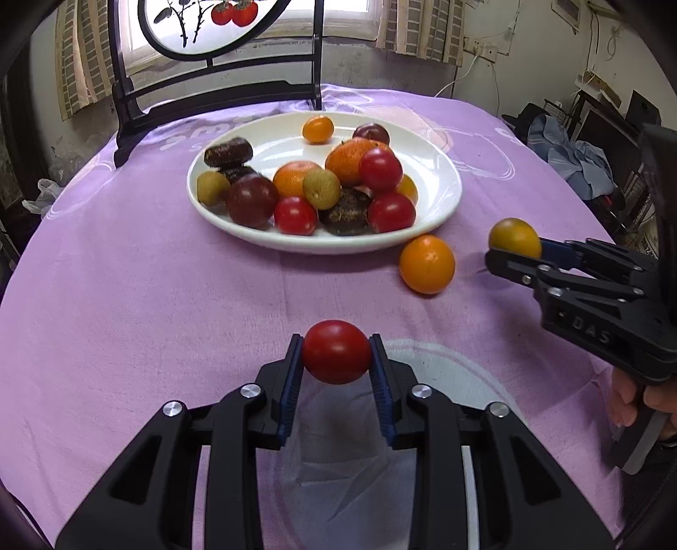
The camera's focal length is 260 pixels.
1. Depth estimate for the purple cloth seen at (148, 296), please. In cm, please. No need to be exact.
Measured from the camera, the purple cloth seen at (148, 296) is 15 centimetres away.
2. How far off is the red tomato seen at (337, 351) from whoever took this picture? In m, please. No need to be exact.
The estimated depth of the red tomato seen at (337, 351) from the camera is 0.10 metres.
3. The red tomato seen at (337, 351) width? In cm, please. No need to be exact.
The width across the red tomato seen at (337, 351) works out to 3 centimetres.
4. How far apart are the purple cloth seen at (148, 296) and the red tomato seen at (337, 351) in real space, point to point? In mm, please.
Straight-line distance, the purple cloth seen at (148, 296) to the red tomato seen at (337, 351): 148 millimetres.
